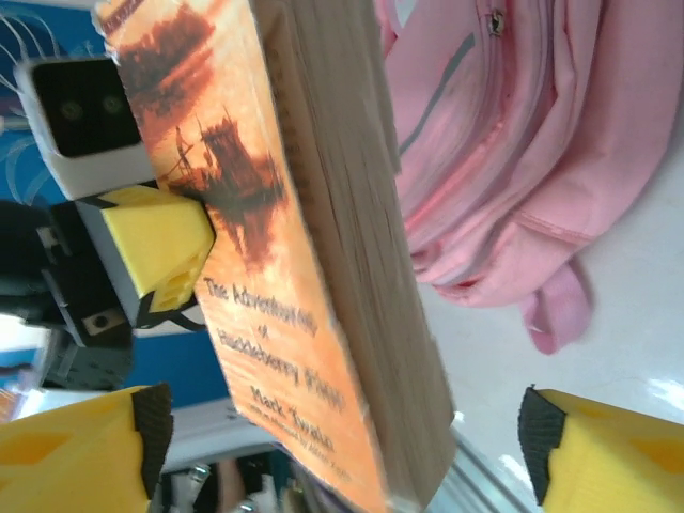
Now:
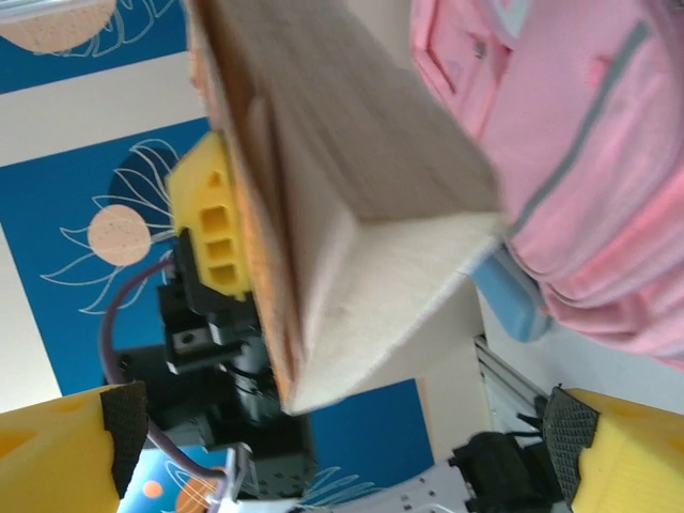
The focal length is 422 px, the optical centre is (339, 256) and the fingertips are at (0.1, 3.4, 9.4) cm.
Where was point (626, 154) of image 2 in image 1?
[447, 128]
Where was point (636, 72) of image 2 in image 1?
[463, 68]
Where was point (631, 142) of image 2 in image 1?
[451, 119]
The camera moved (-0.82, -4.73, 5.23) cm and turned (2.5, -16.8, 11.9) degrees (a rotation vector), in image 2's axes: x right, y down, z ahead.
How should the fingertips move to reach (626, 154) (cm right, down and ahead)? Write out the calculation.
Same point in image 1: (447, 128)
Lens distortion: too large to triangulate
Depth ≈ 21.2 cm
Right of the camera ≈ 14.6 cm
Down from the camera ≈ -5.2 cm
Offset = (right, down, depth) - fingertips = (14.6, -5.2, 21.2) - (0.1, 3.4, 9.4) = (14.5, -8.6, 11.8) cm
Between the fingers? no
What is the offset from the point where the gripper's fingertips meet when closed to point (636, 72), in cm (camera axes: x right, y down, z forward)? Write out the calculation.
Same point in image 1: (463, 68)
Lens distortion: small
With the camera's turn undone = (463, 68) rotated by (-2.5, 16.8, -11.9) degrees = (562, 30)
Shift in x = 562 - 636 = -74 px
Pixels from centre = 562 - 339 = 223 px
Depth = (focal length × move right - pixels from centre × move ahead) / shift = (422 × (-0.82) - 223 × 5.23) / (-74) = (-346.04 - 1166.29) / (-74) = -1512.33 / (-74) = 20.4 cm
Right of the camera ≈ 14.5 cm
Down from the camera ≈ -9.1 cm
Offset = (right, down, depth) - fingertips = (14.5, -9.1, 20.4) - (0.1, 3.4, 9.4) = (14.4, -12.5, 11.0) cm
Between the fingers? no
